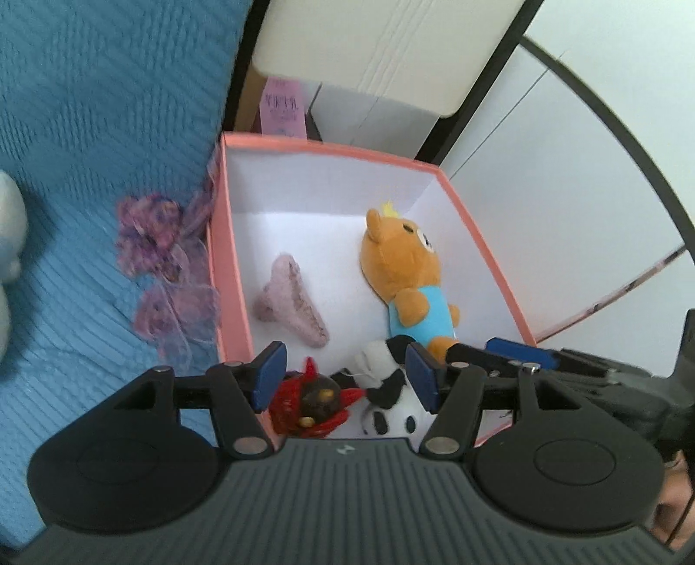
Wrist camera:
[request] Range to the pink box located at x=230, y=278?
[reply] About 23.7 centimetres.
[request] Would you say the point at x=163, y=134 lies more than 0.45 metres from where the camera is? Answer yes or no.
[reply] no
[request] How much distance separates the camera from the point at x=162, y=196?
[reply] The depth is 30.3 centimetres.
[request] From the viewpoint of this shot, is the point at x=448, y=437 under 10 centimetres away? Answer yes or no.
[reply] yes
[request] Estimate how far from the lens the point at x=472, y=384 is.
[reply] The point at x=472, y=384 sits about 8.7 centimetres away.
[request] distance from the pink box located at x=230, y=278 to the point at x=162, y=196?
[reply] It's about 16.0 centimetres.
